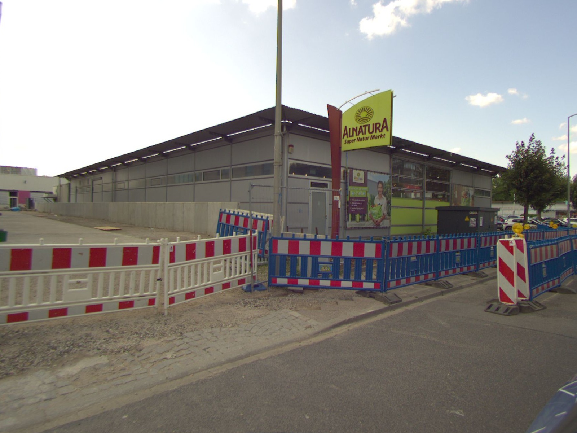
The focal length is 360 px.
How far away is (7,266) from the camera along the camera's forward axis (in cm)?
400

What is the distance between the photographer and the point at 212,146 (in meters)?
18.4

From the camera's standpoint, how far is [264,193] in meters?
15.2

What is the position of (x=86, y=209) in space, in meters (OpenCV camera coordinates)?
(-15.57, -0.50, 27.26)

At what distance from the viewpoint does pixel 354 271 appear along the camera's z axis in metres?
9.25

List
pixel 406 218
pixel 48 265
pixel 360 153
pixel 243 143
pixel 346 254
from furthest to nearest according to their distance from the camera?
pixel 406 218 > pixel 360 153 > pixel 243 143 > pixel 346 254 > pixel 48 265

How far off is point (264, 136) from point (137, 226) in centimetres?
810

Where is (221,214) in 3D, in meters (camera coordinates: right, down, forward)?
(-1.93, -0.04, 10.30)

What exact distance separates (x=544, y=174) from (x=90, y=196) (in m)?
39.6

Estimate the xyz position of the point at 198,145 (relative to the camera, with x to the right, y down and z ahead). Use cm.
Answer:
(-489, -367, 1925)

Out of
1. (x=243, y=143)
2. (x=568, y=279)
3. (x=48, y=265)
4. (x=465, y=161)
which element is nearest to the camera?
(x=48, y=265)

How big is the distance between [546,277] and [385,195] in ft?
39.4

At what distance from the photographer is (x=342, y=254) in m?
6.62

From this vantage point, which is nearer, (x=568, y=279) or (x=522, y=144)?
(x=568, y=279)

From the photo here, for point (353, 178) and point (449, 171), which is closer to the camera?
point (353, 178)

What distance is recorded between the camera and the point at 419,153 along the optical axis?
2076 centimetres

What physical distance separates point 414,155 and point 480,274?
1261 cm

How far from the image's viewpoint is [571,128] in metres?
24.9

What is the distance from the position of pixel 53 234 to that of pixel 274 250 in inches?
364

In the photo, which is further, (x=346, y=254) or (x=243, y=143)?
(x=243, y=143)

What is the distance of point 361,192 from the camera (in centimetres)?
1744

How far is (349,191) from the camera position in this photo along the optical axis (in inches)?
662

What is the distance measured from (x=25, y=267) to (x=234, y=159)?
13.1 m
